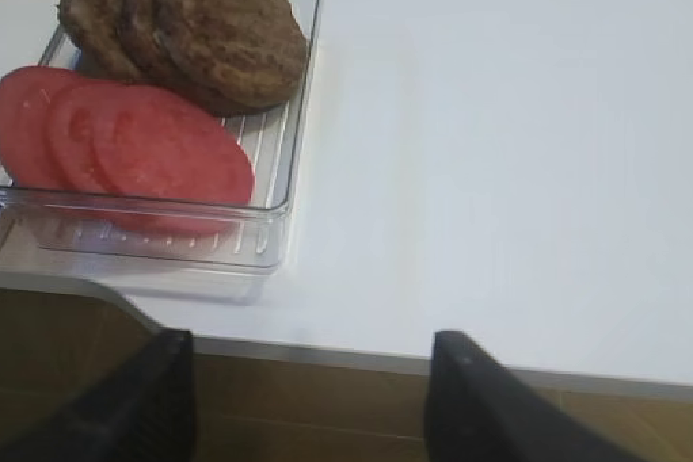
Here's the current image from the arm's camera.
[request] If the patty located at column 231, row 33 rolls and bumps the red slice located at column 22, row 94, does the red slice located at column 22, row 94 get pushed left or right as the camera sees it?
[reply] left
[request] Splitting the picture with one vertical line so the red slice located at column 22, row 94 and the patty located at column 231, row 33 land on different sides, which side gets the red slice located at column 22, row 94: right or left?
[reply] left
